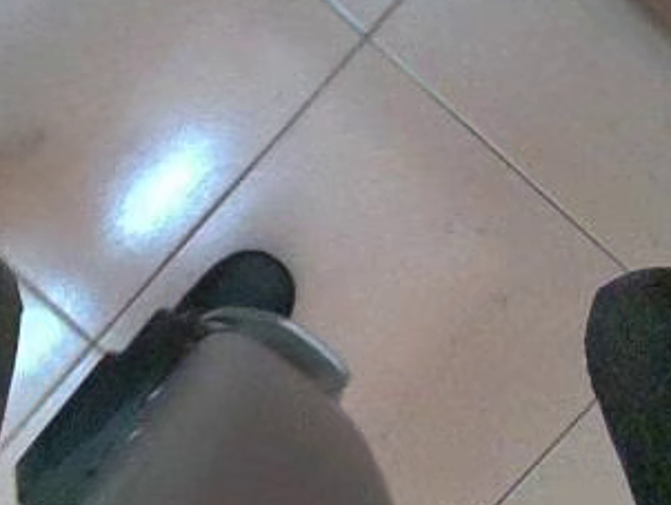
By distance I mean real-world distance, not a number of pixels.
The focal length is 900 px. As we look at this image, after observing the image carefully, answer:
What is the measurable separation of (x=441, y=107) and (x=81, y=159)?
262 mm

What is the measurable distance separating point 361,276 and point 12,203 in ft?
0.85

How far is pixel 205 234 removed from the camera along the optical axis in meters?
0.65

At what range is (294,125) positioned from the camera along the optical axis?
2.120ft

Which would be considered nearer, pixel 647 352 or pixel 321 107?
pixel 647 352

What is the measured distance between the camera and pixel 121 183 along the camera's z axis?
637 millimetres

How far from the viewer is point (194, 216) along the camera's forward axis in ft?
2.11

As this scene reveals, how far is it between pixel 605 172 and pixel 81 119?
378 millimetres

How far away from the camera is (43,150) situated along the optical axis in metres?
0.63

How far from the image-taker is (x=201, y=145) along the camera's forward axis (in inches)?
25.20

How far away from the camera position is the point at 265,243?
651 millimetres

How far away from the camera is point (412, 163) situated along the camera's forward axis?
655 millimetres

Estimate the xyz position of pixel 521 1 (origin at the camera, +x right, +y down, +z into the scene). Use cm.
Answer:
(13.0, -17.9, 65.3)

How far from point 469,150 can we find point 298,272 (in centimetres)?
15.0

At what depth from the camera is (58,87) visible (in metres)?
0.63

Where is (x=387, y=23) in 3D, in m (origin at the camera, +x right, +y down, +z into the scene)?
(0.036, -0.165, 0.647)

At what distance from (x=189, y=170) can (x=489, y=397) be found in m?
0.27

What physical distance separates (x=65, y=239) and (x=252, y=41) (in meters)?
0.20

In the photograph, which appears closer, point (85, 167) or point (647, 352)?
point (647, 352)

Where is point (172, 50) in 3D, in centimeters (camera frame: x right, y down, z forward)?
(-11.8, -14.7, 63.4)
